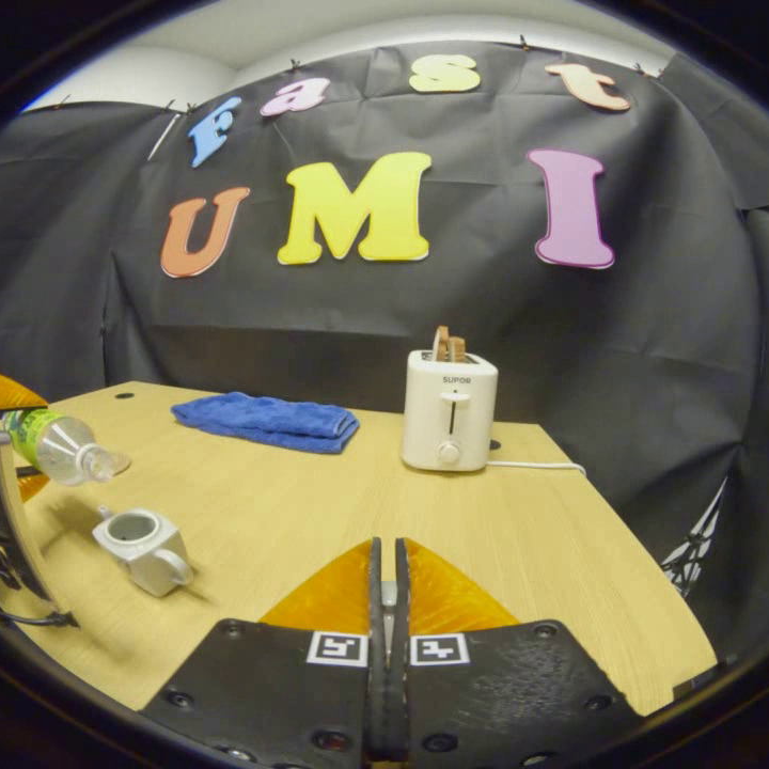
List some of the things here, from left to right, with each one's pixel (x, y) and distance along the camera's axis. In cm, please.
1. white mug: [151, 548], 16.9 cm
2. orange letter: [175, 261], 78.8 cm
3. blue towel: [271, 421], 57.9 cm
4. yellow letter: [388, 194], 62.4 cm
5. white toaster: [449, 408], 45.2 cm
6. pink letter: [573, 237], 51.5 cm

